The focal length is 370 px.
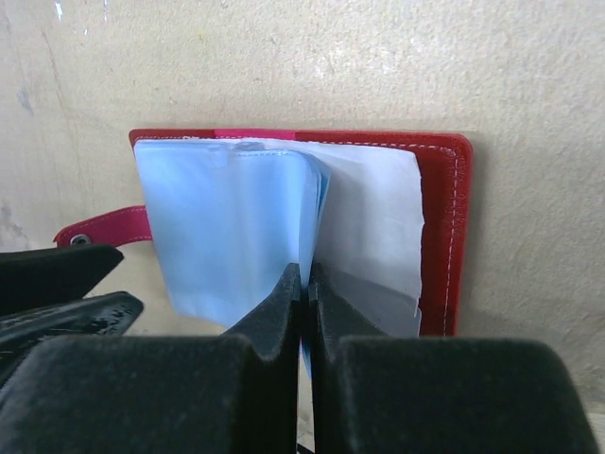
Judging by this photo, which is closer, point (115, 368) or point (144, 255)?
point (115, 368)

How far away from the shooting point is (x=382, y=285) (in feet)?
0.429

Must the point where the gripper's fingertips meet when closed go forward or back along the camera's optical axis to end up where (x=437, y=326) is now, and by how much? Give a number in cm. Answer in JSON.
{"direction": "back", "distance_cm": 2.2}

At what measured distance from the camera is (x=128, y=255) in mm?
241

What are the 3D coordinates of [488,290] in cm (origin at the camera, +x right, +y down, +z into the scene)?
(5.7, 1.9, 11.8)

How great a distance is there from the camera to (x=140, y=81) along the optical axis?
6.79 inches

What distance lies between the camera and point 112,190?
0.222 m

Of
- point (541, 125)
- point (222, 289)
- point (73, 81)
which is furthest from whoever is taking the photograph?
point (73, 81)

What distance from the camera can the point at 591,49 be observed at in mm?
84

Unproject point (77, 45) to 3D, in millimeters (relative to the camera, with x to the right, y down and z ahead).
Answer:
(-120, -96, 189)

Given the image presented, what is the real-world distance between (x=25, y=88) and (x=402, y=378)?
295 millimetres

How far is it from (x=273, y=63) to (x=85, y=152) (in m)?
0.155

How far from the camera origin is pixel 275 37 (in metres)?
0.126

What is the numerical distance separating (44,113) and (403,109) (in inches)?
9.19

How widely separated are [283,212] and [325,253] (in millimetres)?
22

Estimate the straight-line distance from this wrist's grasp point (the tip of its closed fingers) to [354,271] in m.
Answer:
0.023

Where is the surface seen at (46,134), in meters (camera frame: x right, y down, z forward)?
(-0.173, -0.064, 0.241)

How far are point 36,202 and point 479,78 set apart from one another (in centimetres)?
32.8

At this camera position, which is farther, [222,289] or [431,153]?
[222,289]

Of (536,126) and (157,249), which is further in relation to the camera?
(157,249)

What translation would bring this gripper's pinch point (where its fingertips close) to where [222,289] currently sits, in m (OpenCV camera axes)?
(-0.041, 0.012, 0.031)

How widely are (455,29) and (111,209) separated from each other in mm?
214

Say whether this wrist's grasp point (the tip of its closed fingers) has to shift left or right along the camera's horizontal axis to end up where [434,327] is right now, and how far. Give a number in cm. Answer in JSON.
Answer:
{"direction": "right", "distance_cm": 4.5}

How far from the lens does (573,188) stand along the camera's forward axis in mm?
95

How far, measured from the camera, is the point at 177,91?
16.1 centimetres

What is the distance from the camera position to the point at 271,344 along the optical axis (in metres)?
0.071

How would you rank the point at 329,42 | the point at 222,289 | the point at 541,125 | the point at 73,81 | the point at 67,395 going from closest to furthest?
1. the point at 67,395
2. the point at 541,125
3. the point at 329,42
4. the point at 222,289
5. the point at 73,81
